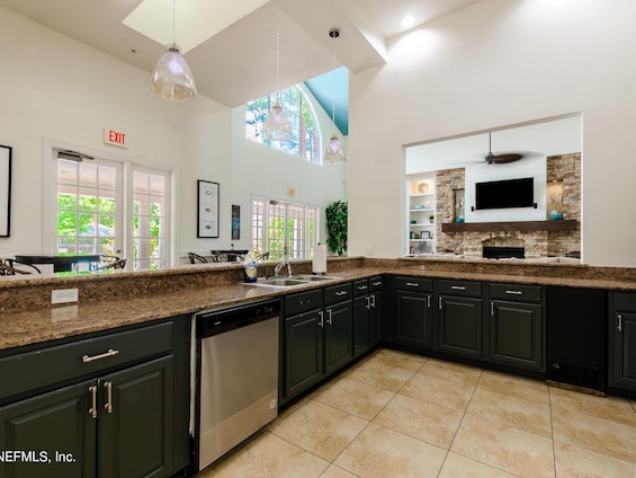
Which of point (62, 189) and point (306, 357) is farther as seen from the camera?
point (62, 189)

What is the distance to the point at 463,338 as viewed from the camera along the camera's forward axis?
3.12 metres

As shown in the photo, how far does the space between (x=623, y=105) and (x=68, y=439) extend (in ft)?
14.7

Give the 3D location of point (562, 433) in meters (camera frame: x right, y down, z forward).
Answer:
(1.57, 1.25, 2.09)

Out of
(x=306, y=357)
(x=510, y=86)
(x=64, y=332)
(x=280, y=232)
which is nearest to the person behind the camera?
(x=64, y=332)

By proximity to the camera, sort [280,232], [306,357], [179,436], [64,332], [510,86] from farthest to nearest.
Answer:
[280,232] > [510,86] > [306,357] > [179,436] > [64,332]

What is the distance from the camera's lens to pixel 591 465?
1.80m

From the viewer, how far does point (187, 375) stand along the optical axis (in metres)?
1.60

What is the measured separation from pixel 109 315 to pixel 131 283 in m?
0.52

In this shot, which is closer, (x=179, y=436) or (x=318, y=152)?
(x=179, y=436)

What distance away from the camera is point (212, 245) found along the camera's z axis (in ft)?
18.5

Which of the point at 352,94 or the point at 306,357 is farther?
the point at 352,94

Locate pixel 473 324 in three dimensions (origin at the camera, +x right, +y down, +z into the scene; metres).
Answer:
(1.47, 0.81, 3.08)

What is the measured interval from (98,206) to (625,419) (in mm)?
5714

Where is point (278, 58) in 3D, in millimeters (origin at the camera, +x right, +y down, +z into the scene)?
(-560, -2550, 4499)

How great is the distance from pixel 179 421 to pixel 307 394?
1.22 meters

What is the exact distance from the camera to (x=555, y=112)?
3.18 meters

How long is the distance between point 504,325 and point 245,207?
16.4ft

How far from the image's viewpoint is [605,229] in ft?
9.76

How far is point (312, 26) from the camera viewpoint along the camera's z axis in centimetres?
356

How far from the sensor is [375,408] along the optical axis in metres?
2.36

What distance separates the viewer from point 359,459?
182cm

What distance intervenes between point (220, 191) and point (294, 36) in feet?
9.20
